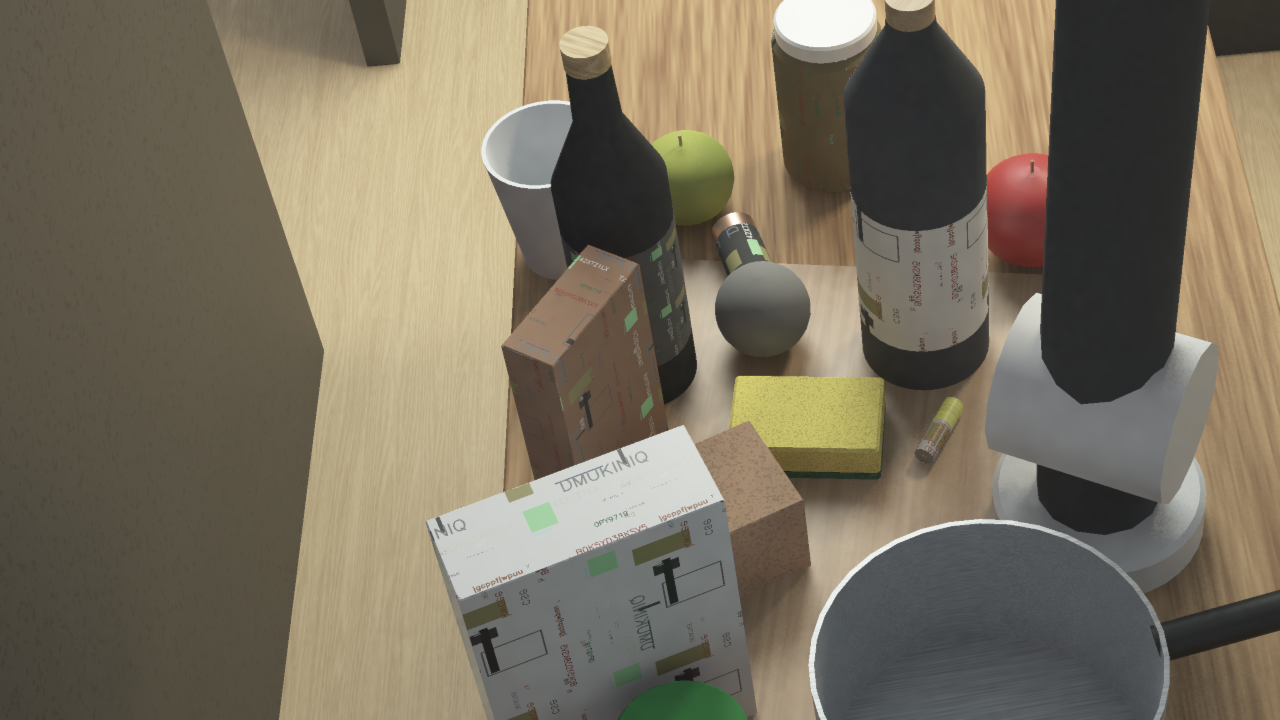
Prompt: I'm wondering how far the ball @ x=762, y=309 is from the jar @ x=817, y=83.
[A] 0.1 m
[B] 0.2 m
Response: [B] 0.2 m

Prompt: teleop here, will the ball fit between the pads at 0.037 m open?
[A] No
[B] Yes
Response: [A] No

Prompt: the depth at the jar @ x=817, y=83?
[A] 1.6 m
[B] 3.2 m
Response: [A] 1.6 m

